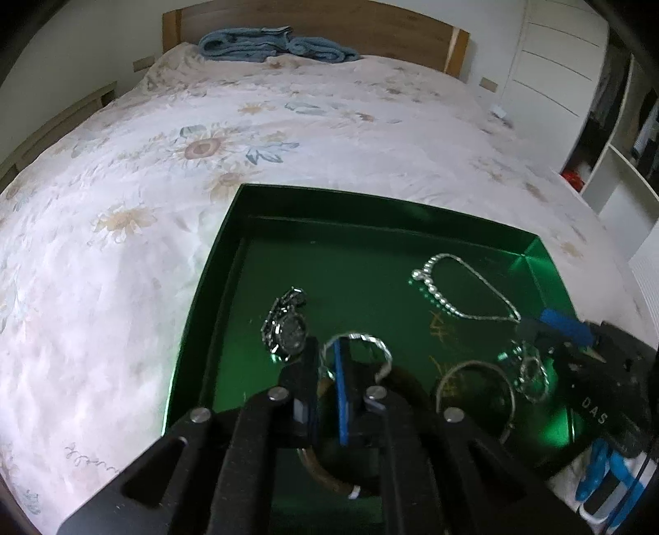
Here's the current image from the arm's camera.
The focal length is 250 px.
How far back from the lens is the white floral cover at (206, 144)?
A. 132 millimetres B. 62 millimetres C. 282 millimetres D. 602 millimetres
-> C.
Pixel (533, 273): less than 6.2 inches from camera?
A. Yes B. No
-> B.
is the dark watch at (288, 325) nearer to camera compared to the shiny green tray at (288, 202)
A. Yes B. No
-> A.
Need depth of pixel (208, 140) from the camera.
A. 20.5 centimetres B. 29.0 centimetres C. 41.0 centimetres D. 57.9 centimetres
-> B.
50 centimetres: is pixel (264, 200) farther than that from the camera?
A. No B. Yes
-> A.
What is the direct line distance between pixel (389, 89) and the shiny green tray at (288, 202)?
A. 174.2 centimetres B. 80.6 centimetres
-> B.
